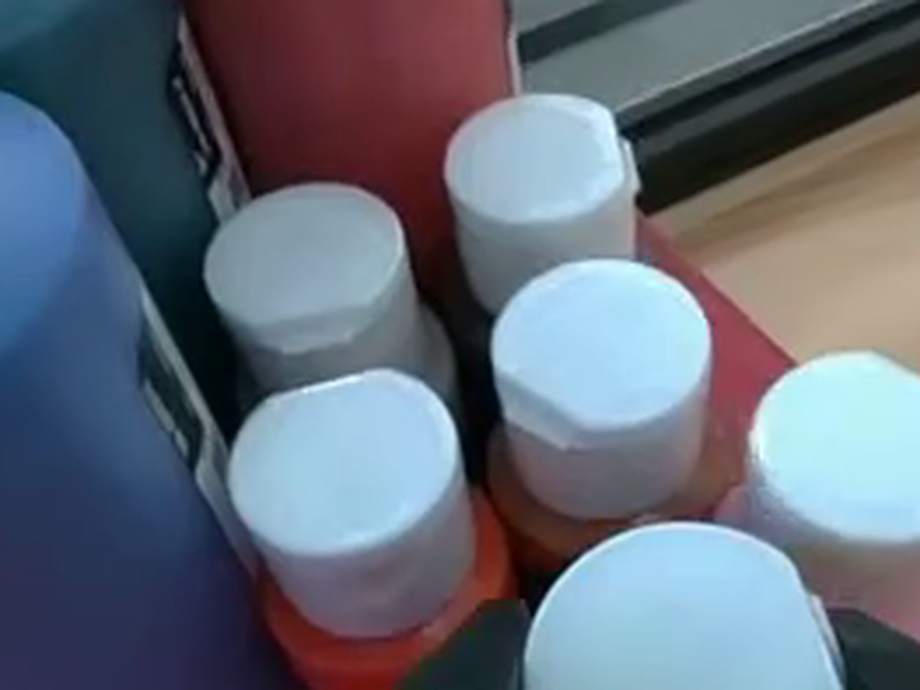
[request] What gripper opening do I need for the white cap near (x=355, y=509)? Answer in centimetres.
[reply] 2.4 cm.
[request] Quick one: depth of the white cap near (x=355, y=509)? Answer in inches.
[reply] 5.0 in.
